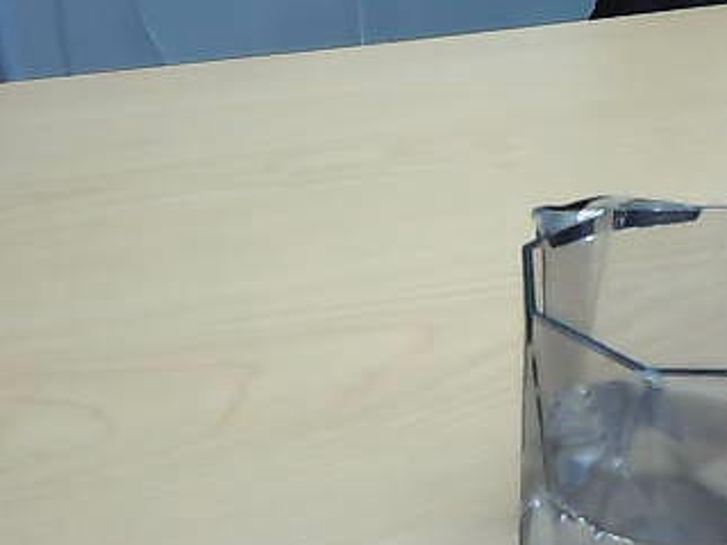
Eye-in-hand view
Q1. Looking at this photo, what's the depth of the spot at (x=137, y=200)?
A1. 52.0 cm.

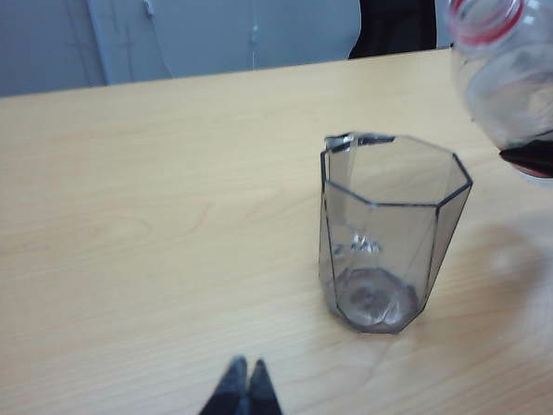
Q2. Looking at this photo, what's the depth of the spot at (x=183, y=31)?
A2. 169.2 cm.

